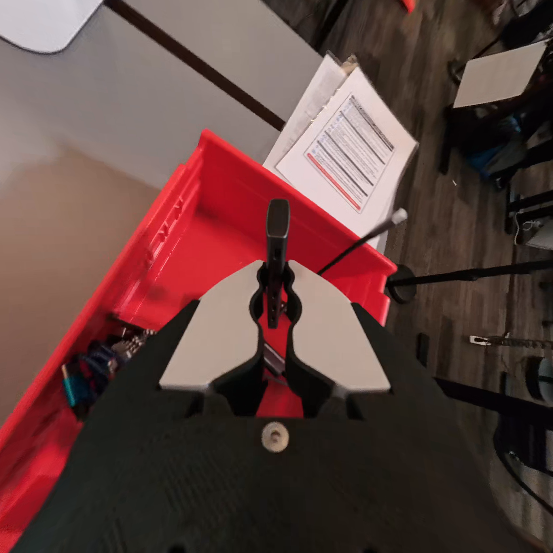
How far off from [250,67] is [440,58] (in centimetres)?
282.2

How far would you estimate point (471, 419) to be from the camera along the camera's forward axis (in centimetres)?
161.7

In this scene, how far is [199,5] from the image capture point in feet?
0.965

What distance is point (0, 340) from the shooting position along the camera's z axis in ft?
0.596

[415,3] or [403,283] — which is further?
[415,3]

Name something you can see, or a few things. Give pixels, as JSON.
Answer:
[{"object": "thin black cable", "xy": [358, 242]}]

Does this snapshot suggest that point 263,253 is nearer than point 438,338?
Yes

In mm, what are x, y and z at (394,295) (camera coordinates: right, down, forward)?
(720, 115, 1413)

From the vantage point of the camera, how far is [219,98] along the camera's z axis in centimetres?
29.0

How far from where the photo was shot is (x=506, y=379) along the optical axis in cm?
181.3

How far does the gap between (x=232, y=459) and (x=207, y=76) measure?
1.247ft

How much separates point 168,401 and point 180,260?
0.667 feet

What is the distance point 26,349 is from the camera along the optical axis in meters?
0.188

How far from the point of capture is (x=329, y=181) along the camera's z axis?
13.80 inches

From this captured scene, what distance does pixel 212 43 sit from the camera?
0.969ft

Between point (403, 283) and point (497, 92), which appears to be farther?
point (497, 92)

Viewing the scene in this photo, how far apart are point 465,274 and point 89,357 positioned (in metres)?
0.970

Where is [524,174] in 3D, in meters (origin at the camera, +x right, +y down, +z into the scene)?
(2.676, -1.099, 2.505)
